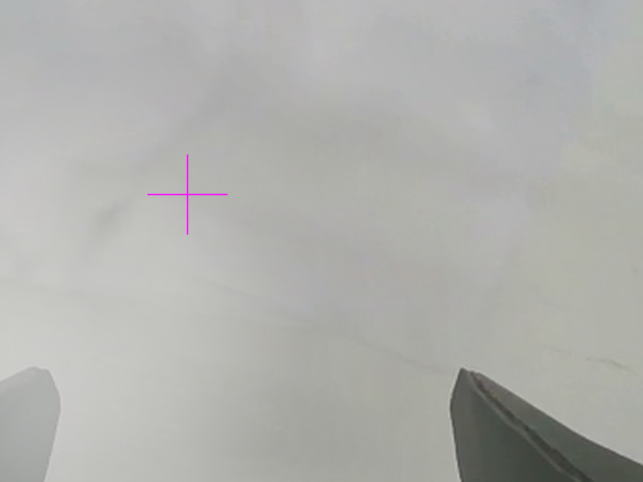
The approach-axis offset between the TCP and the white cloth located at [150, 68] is 8.7 centimetres.
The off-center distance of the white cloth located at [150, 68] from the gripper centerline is 2.9 centimetres to the left.
